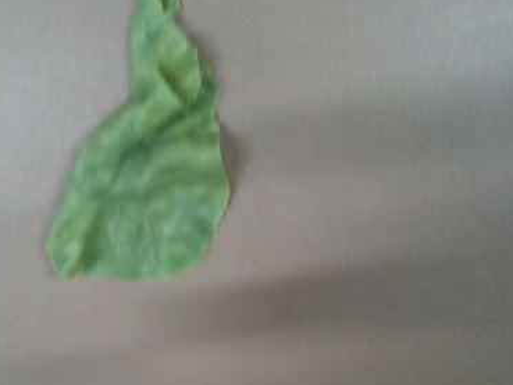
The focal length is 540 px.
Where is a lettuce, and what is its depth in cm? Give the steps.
Pixel: (146, 177)
Edges: (103, 121), (224, 166)
Apparent size = √((224 - 103)² + (166 - 121)²) = 129 px
Actual size ≈ 6.2 cm
Depth = focal length × actual size / apparent size = 540 × 6.2 / 129 = 26.0 cm
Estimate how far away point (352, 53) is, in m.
0.254
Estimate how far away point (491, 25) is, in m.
0.249
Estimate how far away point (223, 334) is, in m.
0.293
